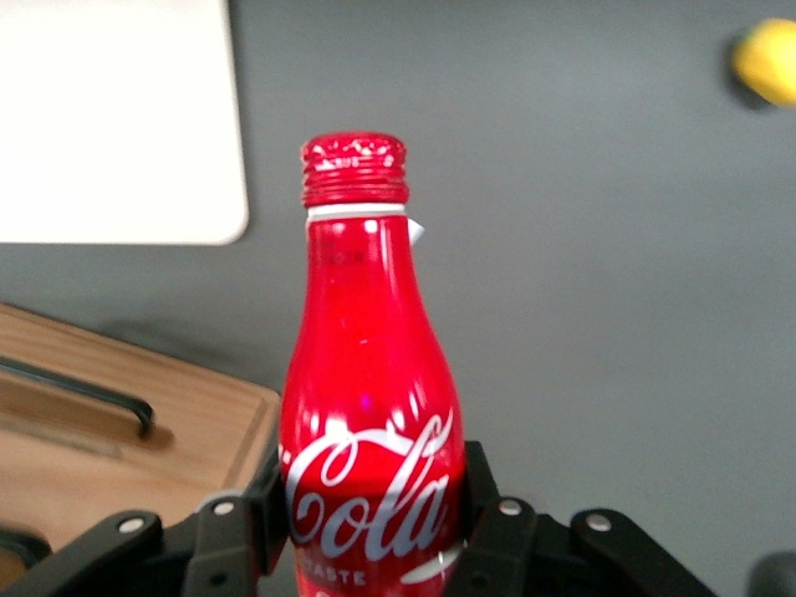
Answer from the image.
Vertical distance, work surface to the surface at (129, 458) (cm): 14.7
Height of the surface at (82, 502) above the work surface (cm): 19.4
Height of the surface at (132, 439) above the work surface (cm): 12.8
